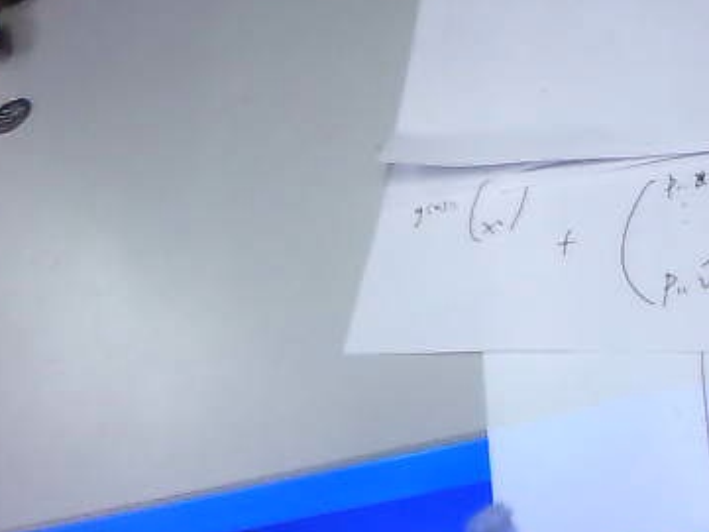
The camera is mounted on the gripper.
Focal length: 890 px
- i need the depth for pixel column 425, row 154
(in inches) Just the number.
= 11.1
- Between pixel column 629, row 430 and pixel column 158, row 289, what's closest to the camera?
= pixel column 629, row 430
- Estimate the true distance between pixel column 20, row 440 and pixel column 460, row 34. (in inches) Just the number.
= 7.5
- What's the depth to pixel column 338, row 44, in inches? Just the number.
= 13.0
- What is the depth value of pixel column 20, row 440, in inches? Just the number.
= 10.9
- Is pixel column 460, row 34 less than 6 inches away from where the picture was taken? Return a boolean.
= False
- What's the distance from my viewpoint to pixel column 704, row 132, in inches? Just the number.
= 9.7
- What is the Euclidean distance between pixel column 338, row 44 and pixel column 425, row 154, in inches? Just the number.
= 2.9
